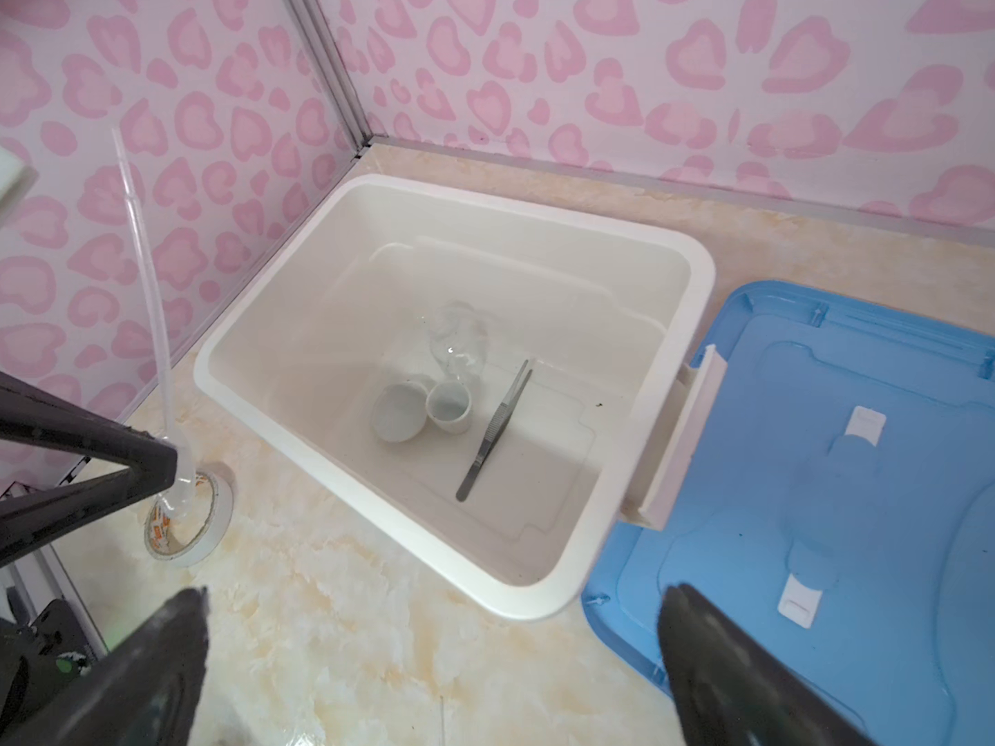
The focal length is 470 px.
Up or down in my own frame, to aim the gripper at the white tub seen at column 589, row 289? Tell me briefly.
It's down in the gripper's frame.

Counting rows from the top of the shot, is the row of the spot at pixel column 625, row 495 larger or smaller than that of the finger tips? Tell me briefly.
The row number is smaller for the spot at pixel column 625, row 495.

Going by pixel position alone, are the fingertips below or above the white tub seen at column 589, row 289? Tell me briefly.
The fingertips appear below the white tub seen at column 589, row 289 in the image.

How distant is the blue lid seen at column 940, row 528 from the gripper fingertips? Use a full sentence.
Distance from the claw tips to the blue lid seen at column 940, row 528 is estimated at 40.4 cm.

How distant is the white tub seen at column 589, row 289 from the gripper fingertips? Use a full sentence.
Distance from the claw tips to the white tub seen at column 589, row 289 is estimated at 29.9 cm.

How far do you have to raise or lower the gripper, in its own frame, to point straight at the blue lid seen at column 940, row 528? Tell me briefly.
You'd move 15.0 cm down.

